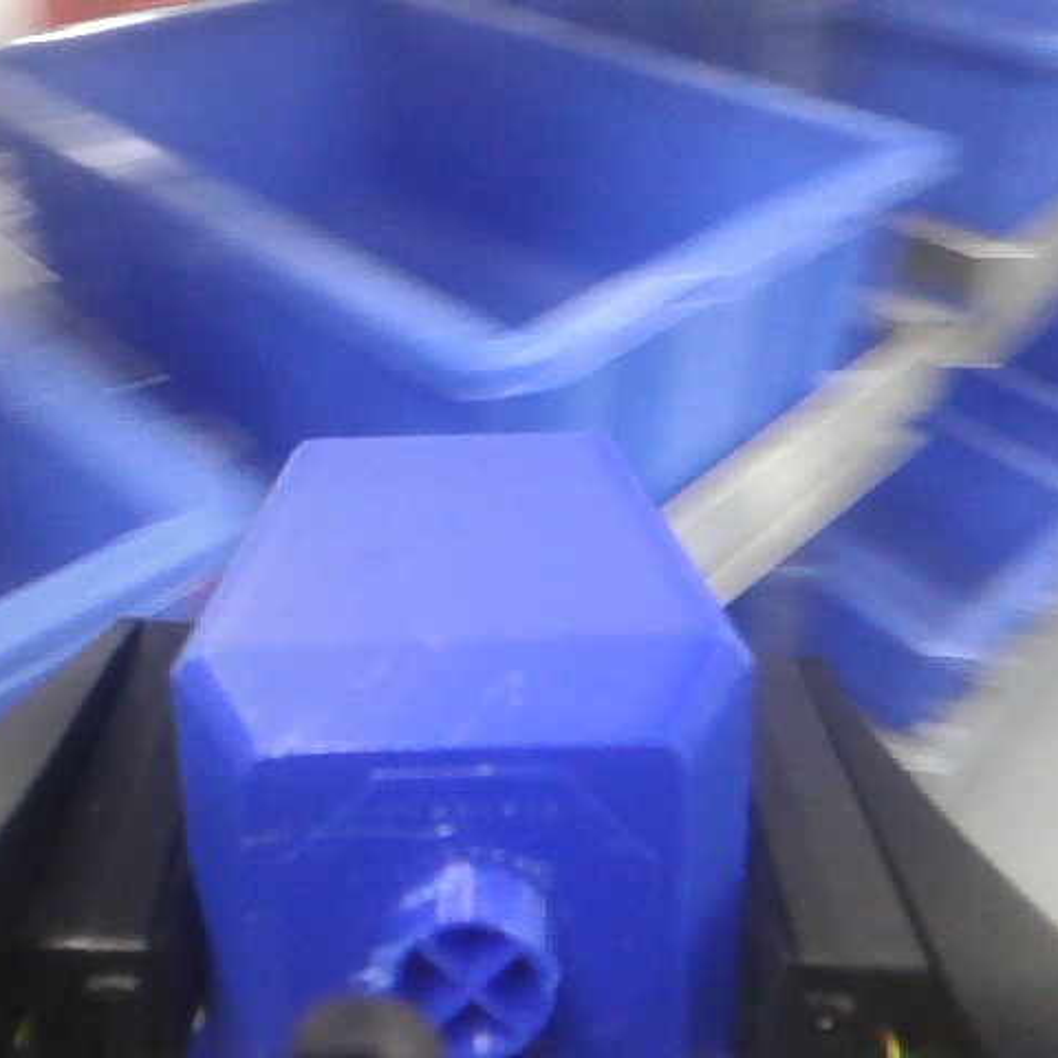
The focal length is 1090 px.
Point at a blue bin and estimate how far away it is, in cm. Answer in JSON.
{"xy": [369, 214], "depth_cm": 85.4}
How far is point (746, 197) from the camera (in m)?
0.668
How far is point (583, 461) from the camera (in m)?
0.121
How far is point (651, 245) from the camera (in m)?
0.728
